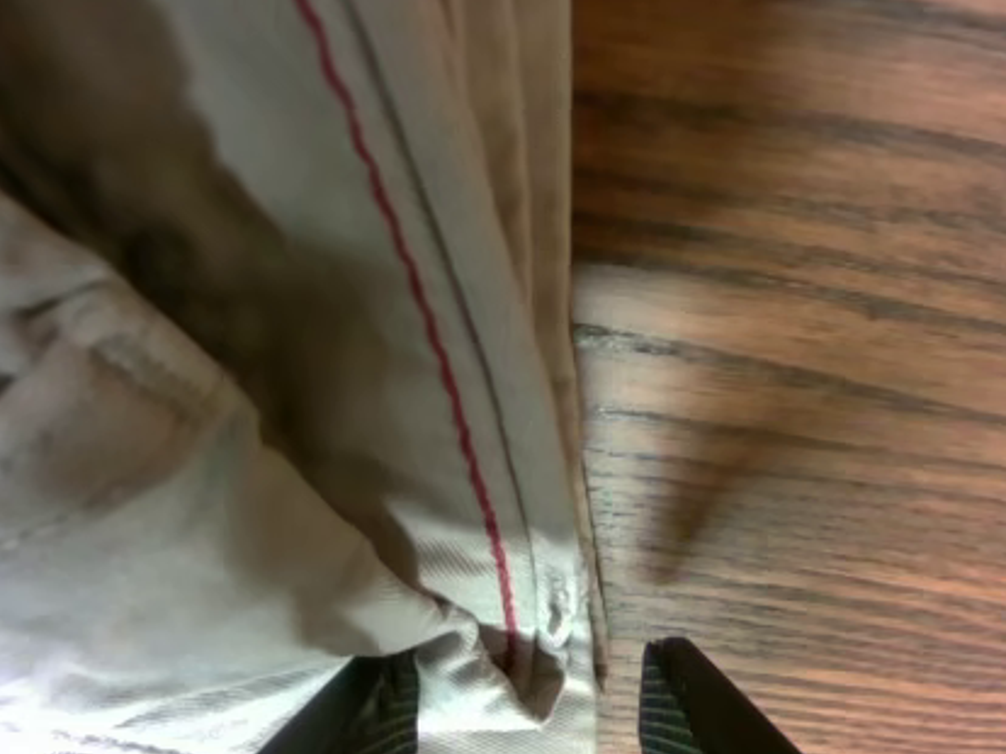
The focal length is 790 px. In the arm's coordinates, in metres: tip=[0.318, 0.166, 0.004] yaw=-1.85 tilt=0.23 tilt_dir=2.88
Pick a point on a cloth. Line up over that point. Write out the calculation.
Cloth: pixel (132, 502)
Spot straight below the gripper: (526, 635)
Gap right in the picture ≈ -0.036 m
Gap up in the picture ≈ 0.033 m
Picture right, in the arm's axes = (cos(yaw), sin(yaw)) = (cos(-1.85), sin(-1.85)) = (-0.276, -0.961)
Picture up, in the arm's axes = (-sin(yaw), cos(yaw)) = (0.961, -0.276)
Move = gap right × picture right + gap up × picture up = -0.036 × (-0.276, -0.961) + 0.033 × (0.961, -0.276) = (0.042, 0.025) m
Target = tip + move = (0.318, 0.166) + (0.042, 0.025) = (0.360, 0.191) m
Length of the move = √(0.042² + 0.025²) = 0.049 m
Already lined up (within 0.02 m)? 0.049 ≥ 0.02, so no
